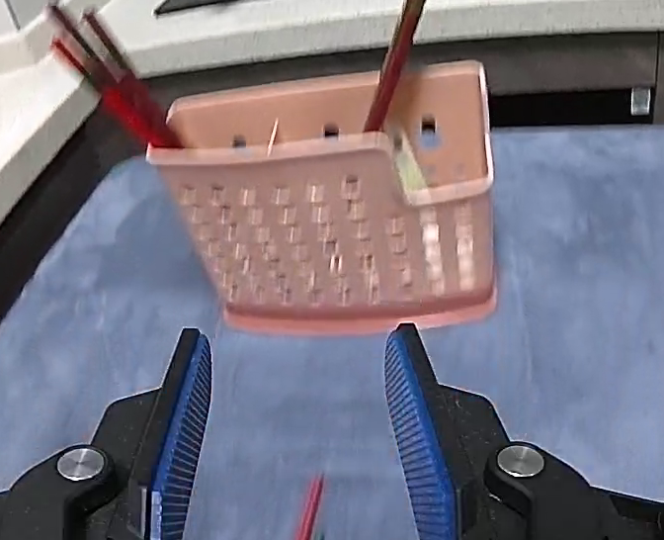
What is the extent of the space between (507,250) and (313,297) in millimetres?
142

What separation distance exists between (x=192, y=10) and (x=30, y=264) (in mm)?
408

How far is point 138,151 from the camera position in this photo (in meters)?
0.814

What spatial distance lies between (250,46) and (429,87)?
1.352ft

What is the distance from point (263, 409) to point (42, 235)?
15.37 inches

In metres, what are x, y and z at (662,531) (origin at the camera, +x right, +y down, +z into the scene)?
(0.047, 0.038, 0.072)

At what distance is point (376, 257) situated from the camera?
35.2 cm

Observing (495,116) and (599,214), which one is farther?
(495,116)

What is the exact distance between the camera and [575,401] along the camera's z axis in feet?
1.073

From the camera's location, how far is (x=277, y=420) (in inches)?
14.25

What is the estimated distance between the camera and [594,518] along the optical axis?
0.233 feet

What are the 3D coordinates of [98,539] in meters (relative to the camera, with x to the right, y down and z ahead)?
(-0.030, 0.036, 0.071)

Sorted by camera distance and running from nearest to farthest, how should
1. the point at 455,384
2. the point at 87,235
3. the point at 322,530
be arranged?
the point at 322,530 < the point at 455,384 < the point at 87,235

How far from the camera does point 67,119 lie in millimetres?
642

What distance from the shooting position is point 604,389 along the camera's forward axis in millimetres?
327

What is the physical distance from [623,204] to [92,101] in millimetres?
598

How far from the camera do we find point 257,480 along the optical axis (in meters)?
0.334

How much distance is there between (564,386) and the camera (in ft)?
1.099

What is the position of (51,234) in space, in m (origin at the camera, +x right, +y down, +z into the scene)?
(-0.314, -0.034, 0.638)

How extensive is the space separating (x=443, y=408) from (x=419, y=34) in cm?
61.1

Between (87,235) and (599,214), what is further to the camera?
(87,235)

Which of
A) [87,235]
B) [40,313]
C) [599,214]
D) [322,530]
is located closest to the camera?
[322,530]

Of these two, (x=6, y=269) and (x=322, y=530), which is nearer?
(x=322, y=530)
